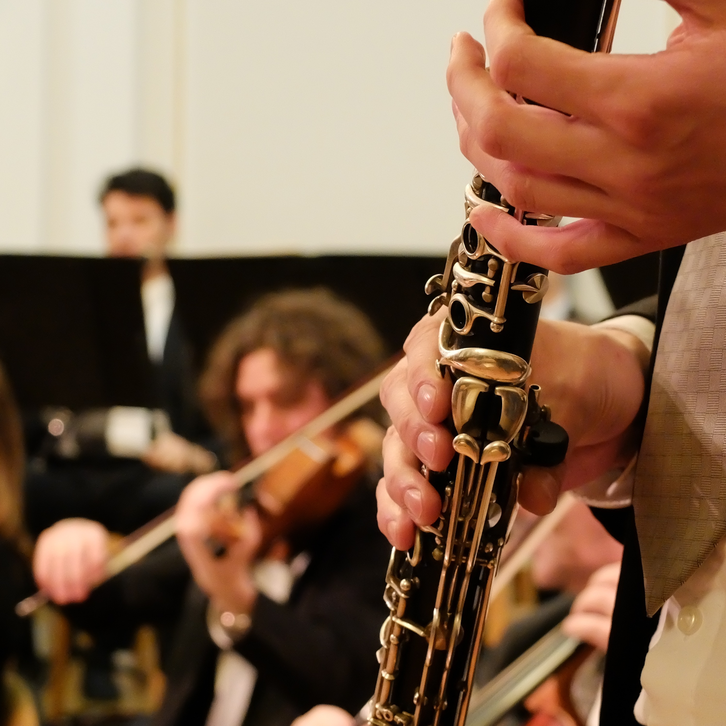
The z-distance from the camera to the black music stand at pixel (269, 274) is 2.4 meters.
